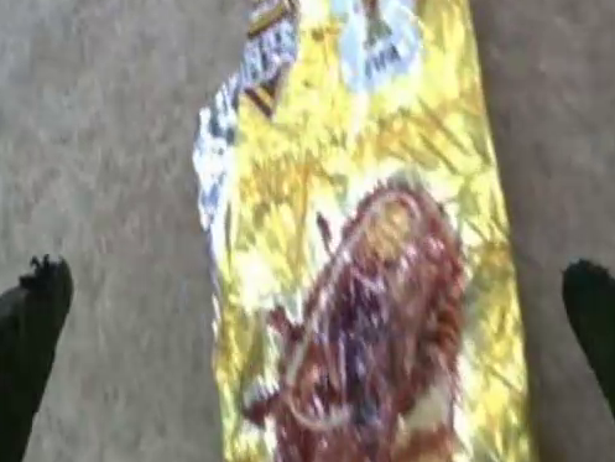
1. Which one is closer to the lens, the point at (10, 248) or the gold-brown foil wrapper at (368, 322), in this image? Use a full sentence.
Comparing how far the point at (10, 248) and the gold-brown foil wrapper at (368, 322) are from the camera, the nearer is the gold-brown foil wrapper at (368, 322).
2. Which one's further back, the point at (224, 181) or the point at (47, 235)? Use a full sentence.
Of the point at (224, 181) and the point at (47, 235), the one with the larger depth is the point at (47, 235).
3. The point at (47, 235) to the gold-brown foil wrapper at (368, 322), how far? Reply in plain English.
Straight-line distance, the point at (47, 235) to the gold-brown foil wrapper at (368, 322): 4.4in.
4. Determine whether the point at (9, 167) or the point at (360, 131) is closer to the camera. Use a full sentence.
Of the point at (9, 167) and the point at (360, 131), the lower depth value goes to the point at (360, 131).
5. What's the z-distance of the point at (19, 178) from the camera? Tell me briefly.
Measured from the camera, the point at (19, 178) is 7.8in away.
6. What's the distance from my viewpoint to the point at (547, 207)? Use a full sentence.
Seen from the camera, the point at (547, 207) lies at a depth of 5.5in.
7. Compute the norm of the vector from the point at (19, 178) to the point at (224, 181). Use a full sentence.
The vector from the point at (19, 178) to the point at (224, 181) has a length of 3.4in.
